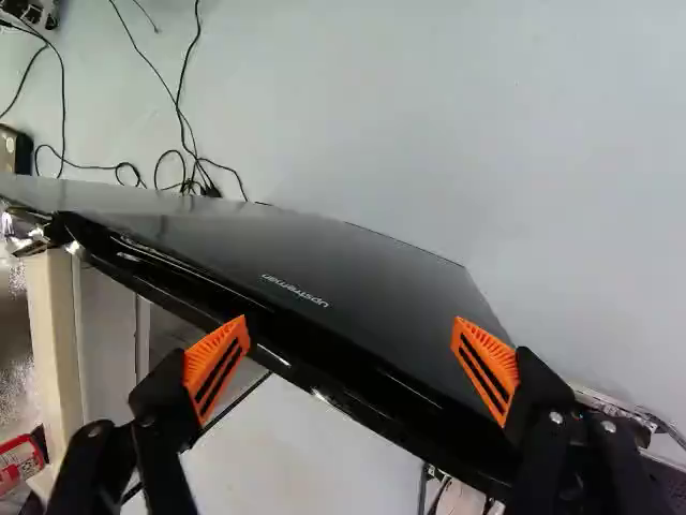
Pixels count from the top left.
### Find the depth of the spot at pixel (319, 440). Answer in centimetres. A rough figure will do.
117 centimetres

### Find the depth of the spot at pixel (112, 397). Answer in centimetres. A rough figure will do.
38 centimetres

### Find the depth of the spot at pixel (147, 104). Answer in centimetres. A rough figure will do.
123 centimetres

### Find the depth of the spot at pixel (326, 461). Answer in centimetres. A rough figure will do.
118 centimetres

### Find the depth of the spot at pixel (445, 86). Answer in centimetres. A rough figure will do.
83 centimetres

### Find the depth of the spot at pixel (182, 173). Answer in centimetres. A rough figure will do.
122 centimetres

